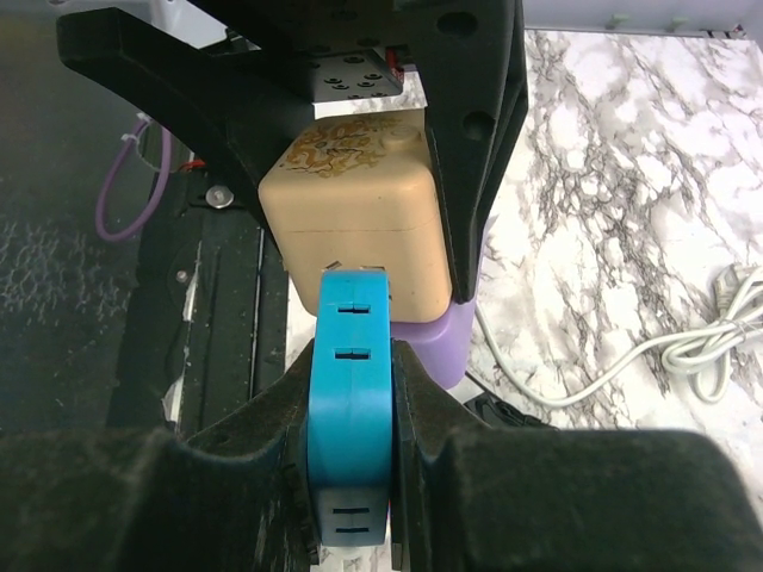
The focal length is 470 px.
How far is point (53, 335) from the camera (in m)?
0.44
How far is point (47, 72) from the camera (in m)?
0.58
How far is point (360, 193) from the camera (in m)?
0.14
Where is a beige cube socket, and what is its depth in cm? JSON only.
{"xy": [348, 197], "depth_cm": 13.6}
